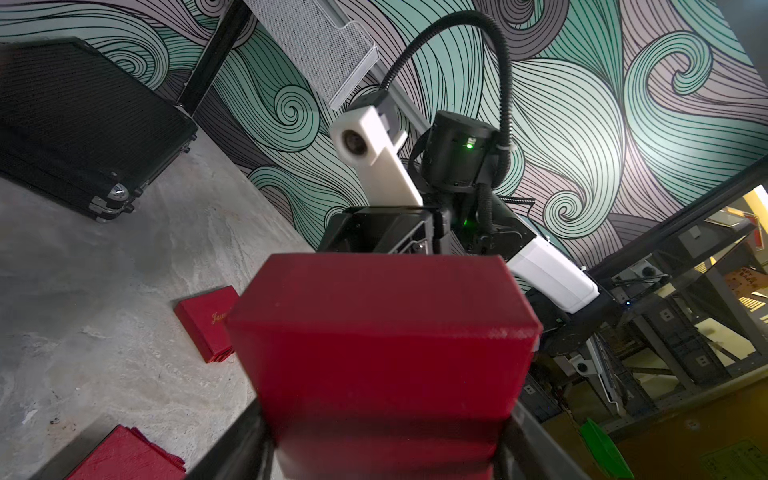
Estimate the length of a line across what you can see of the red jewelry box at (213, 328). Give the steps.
True size ≈ 9.2 cm
Edge pixels: (203, 294), (223, 360)
Size in the image = √((223 - 203)² + (360 - 294)²) = 69 px
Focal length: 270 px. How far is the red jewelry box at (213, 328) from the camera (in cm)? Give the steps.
Distance = focal length · true size / size in the image = 270 · 9.2 / 69 = 36.0 cm
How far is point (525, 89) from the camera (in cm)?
58.9
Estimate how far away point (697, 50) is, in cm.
51.7
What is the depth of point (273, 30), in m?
0.576
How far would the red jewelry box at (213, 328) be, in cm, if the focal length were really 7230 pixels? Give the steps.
Distance = focal length · true size / size in the image = 7230 · 9.2 / 69 = 964.0 cm
